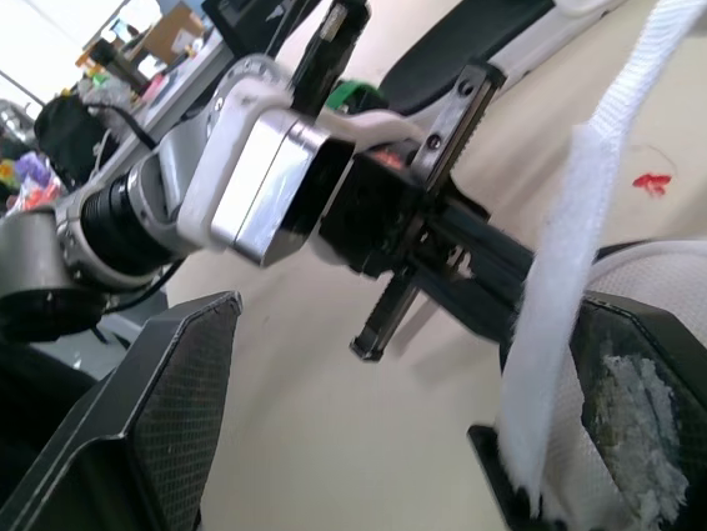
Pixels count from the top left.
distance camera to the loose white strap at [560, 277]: 3.3 in
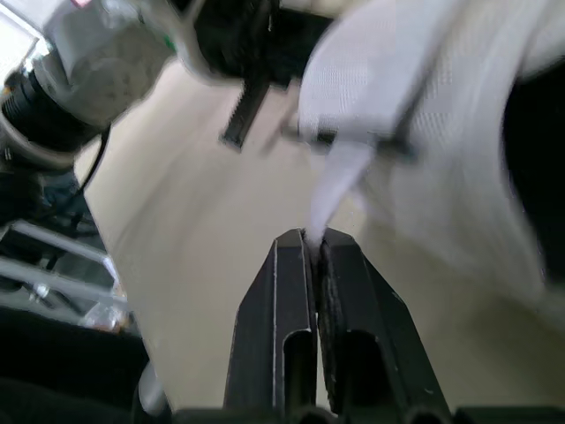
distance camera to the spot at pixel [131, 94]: 9.2 in
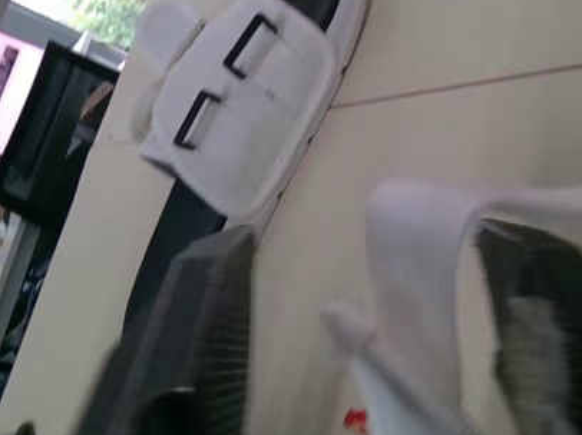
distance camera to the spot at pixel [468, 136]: 8.2 in
